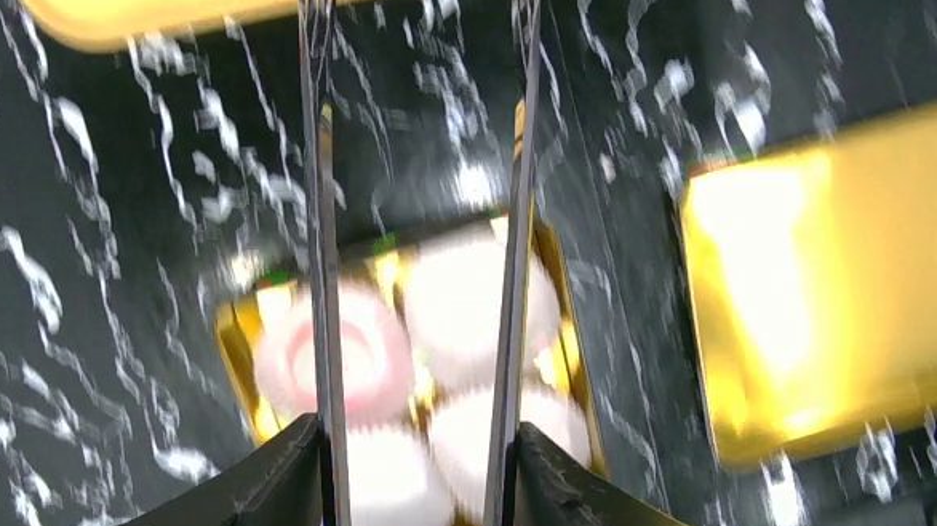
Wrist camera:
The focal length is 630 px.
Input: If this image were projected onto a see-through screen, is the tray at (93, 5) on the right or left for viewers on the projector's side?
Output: Left
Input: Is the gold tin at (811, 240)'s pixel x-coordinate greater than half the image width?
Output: Yes
